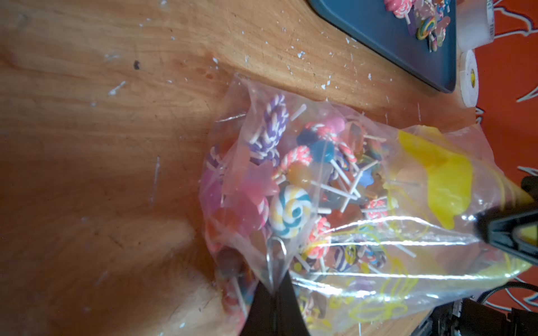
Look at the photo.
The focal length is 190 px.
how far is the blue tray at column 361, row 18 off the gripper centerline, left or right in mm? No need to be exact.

Right: 92 mm.

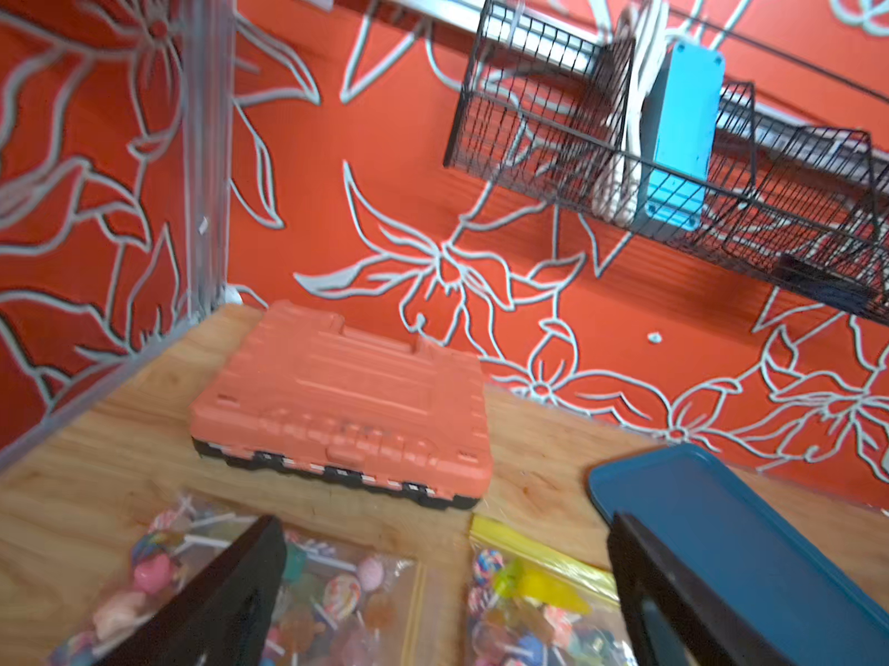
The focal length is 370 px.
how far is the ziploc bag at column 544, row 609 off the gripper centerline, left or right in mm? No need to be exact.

Right: 78 mm.

